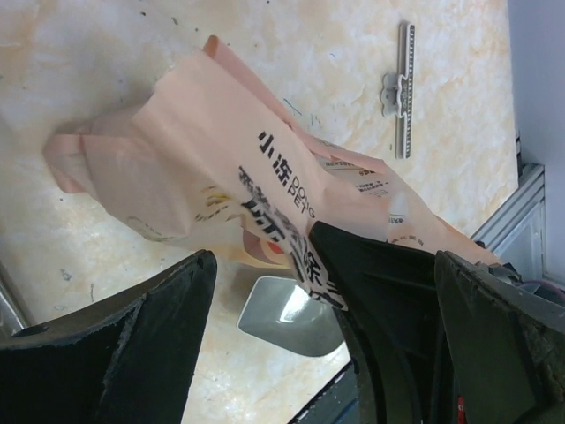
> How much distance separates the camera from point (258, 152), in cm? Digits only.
17.2
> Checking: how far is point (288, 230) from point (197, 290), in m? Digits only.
0.064
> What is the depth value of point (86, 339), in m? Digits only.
0.074
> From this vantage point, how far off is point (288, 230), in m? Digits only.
0.185
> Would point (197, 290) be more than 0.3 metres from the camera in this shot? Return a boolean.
false
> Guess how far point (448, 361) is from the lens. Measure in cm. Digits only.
16.9
